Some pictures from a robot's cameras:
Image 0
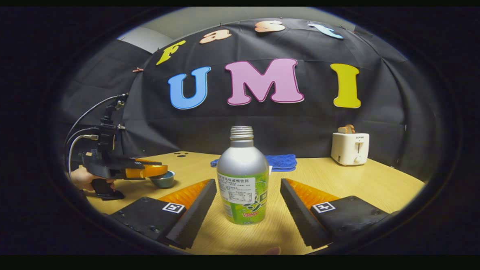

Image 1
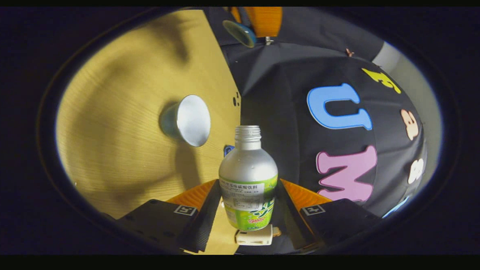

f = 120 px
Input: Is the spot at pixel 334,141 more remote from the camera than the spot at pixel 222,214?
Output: yes
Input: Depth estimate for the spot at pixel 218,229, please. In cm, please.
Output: 24.1 cm
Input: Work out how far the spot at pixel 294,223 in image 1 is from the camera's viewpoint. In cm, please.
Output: 5.6 cm
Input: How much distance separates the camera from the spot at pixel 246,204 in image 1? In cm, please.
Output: 10.6 cm
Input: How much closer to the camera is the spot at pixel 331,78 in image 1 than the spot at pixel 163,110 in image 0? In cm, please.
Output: 21.7 cm
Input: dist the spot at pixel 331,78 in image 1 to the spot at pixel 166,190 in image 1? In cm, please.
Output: 85.0 cm
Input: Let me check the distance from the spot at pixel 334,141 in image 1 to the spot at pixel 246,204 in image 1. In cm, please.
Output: 48.6 cm
